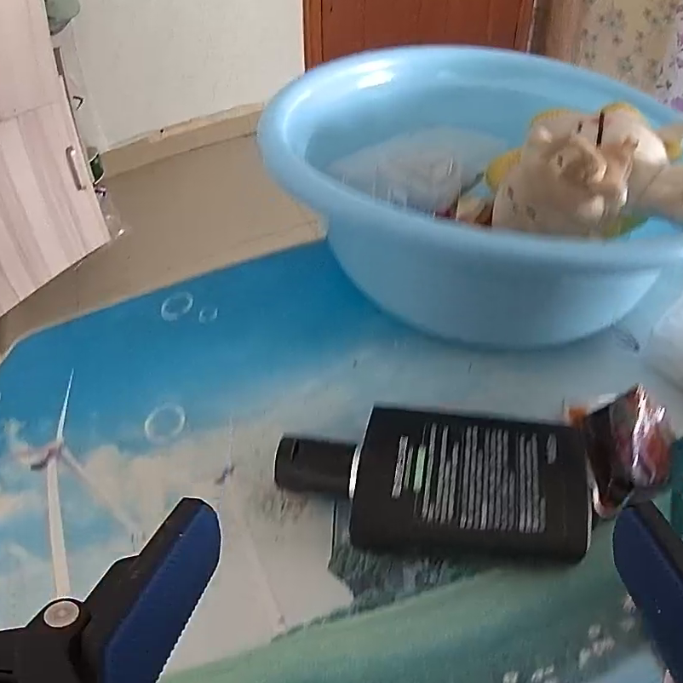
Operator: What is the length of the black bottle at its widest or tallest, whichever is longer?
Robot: 117 millimeters
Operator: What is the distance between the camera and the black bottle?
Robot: 185 millimeters
